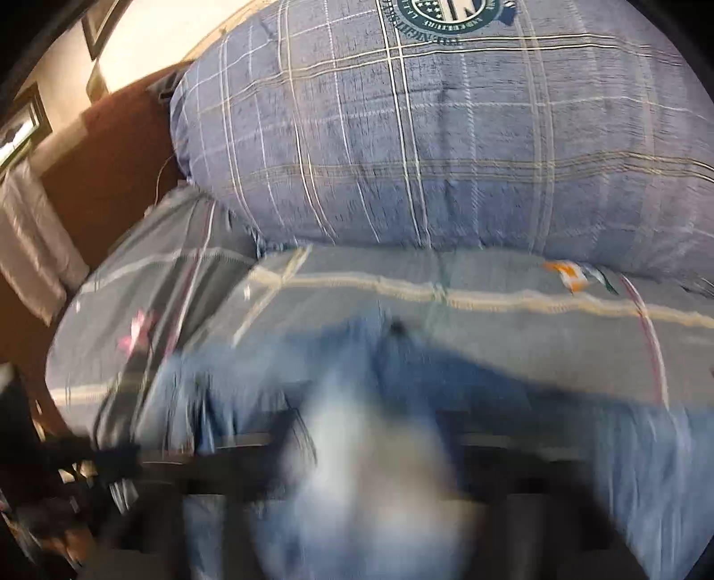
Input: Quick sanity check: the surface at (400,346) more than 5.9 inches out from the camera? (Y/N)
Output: Y.
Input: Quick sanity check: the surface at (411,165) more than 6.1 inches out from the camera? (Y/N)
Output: Y.
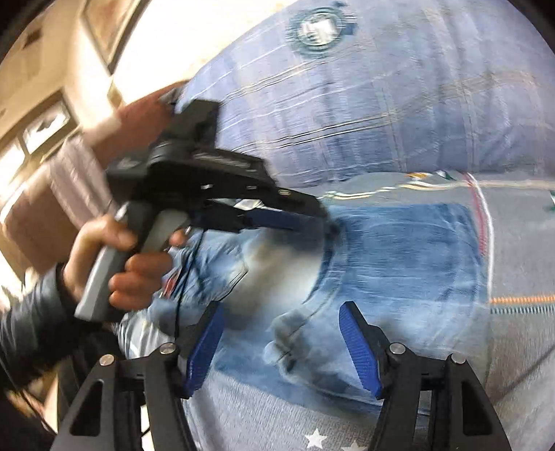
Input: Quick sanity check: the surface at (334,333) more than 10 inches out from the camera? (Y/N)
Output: N.
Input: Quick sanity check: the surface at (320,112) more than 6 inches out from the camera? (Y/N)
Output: Y.
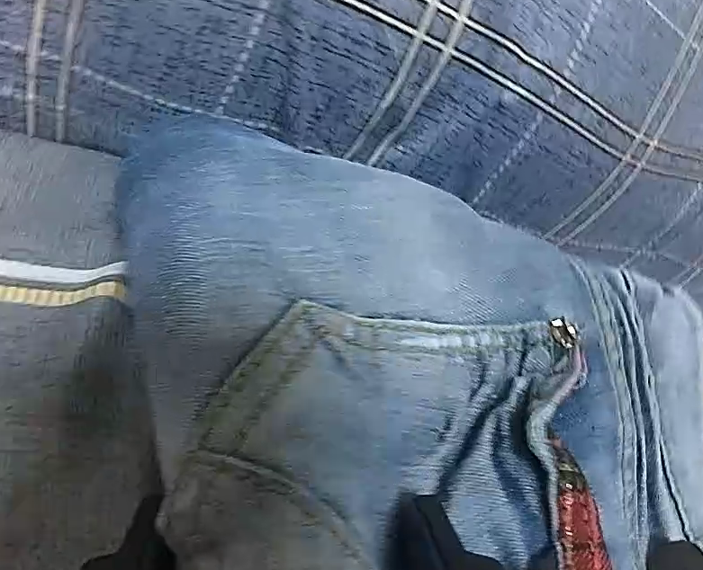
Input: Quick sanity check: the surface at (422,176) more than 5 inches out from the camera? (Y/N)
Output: Y.
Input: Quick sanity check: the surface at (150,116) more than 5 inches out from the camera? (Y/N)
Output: Y.
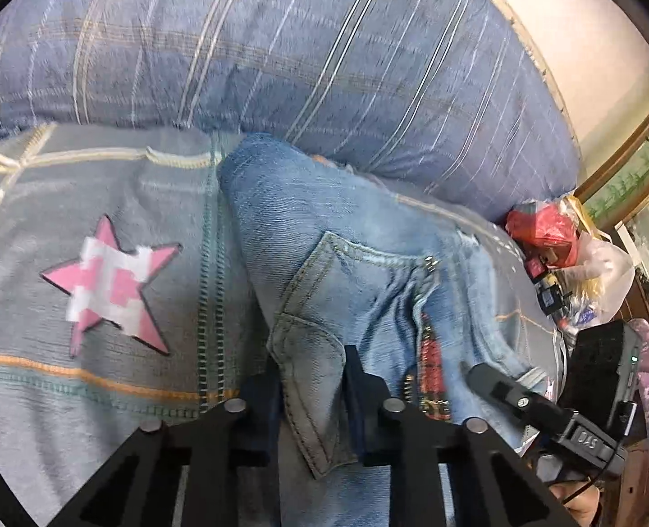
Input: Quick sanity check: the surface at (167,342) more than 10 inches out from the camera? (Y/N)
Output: N.
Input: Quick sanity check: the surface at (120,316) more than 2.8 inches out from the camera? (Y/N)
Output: Y.
